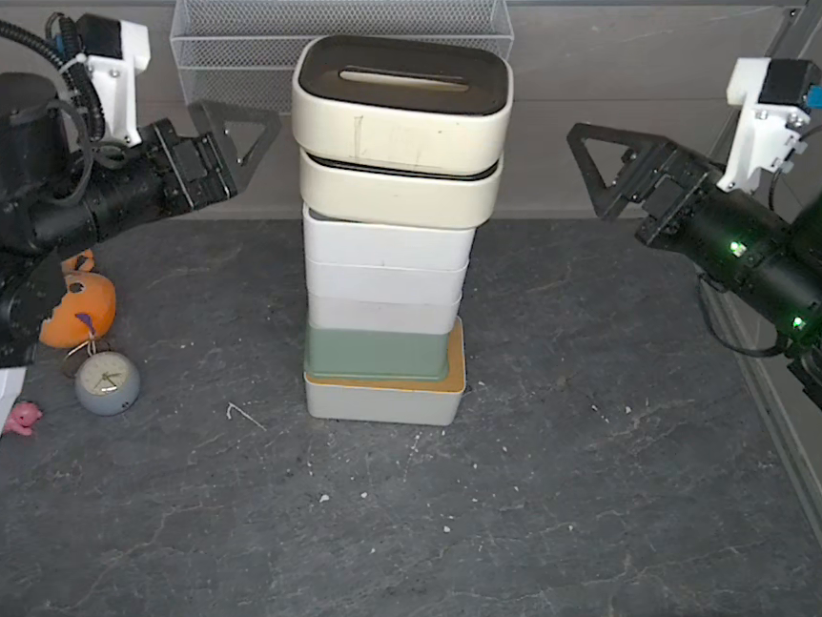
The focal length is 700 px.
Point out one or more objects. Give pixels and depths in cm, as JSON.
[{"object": "front bamboo lid tissue box", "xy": [332, 284], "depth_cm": 78.1}, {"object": "large bamboo lid tissue box", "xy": [400, 401], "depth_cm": 96.1}, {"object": "small bamboo lid tissue box", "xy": [351, 314], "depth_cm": 82.7}, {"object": "green tissue box", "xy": [330, 352], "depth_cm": 88.5}, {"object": "small grey alarm clock", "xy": [107, 381], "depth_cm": 96.9}]
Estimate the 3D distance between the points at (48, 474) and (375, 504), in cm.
43.9
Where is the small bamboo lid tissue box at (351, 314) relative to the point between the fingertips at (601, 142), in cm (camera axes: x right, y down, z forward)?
-19.1, 15.1, 27.3
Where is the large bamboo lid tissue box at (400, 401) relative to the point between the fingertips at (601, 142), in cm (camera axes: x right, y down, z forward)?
-12.0, 28.0, 40.7
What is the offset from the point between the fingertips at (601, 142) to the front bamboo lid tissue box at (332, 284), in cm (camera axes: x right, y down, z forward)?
-21.4, 11.6, 22.6
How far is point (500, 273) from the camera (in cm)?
115.5
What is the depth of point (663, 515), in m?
0.898
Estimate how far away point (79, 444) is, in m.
0.958
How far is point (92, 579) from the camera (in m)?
0.846
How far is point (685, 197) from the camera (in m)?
0.459
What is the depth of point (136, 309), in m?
1.115
